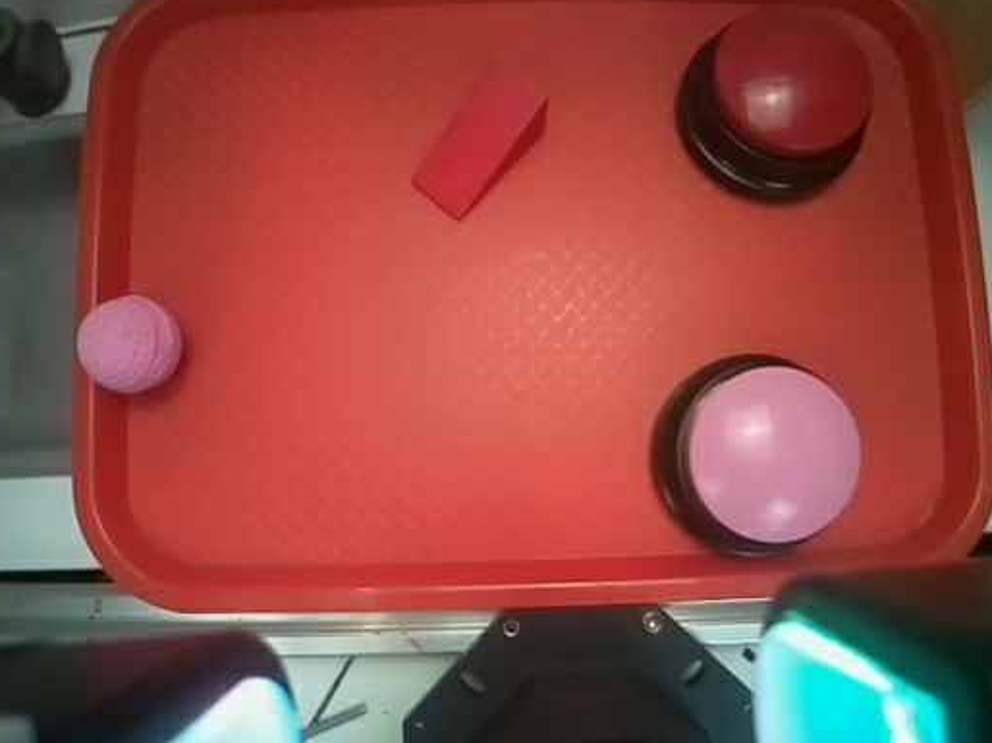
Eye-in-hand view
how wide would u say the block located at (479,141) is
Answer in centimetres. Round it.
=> 3cm.
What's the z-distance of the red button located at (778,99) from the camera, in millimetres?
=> 261mm.
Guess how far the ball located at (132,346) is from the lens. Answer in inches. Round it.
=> 10in.
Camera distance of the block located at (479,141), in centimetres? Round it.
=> 28cm.
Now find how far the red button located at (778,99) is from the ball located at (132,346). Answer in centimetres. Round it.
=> 29cm.
